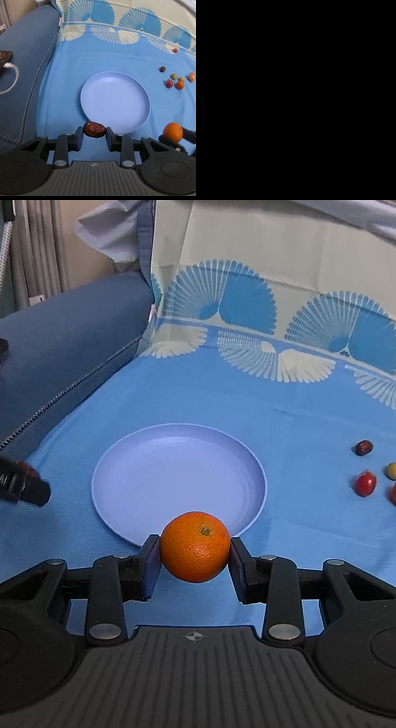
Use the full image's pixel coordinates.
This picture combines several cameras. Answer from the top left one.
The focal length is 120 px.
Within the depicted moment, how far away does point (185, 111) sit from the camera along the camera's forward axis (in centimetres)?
33.0

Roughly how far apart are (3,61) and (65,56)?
0.909ft

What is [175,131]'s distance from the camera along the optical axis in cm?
14.8

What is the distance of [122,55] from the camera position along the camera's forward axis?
18.08 inches

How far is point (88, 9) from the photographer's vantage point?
46.2 cm

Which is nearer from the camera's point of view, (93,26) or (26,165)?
(26,165)

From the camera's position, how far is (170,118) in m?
0.314

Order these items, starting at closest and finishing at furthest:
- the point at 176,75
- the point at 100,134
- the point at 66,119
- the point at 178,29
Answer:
the point at 100,134 < the point at 66,119 < the point at 176,75 < the point at 178,29

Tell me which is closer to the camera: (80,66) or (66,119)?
(66,119)

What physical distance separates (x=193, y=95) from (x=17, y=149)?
0.573 m

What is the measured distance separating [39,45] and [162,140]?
1.325ft

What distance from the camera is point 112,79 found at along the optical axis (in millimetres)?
362

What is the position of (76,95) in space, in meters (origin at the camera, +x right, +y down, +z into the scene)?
(-0.063, -0.007, 0.327)

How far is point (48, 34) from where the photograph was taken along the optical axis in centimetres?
37.1

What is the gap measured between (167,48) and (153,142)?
2.195 feet

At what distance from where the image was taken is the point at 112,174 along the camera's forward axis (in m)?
0.050

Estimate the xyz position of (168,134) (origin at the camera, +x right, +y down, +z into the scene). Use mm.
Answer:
(114, 58, 155)

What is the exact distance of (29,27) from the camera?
11.24 inches

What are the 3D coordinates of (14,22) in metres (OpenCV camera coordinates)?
(-0.669, -0.626, 0.594)

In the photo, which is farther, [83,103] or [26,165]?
[83,103]

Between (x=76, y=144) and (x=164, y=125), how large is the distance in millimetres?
302

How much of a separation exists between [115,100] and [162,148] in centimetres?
25.6

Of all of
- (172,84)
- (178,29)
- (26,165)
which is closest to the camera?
(26,165)
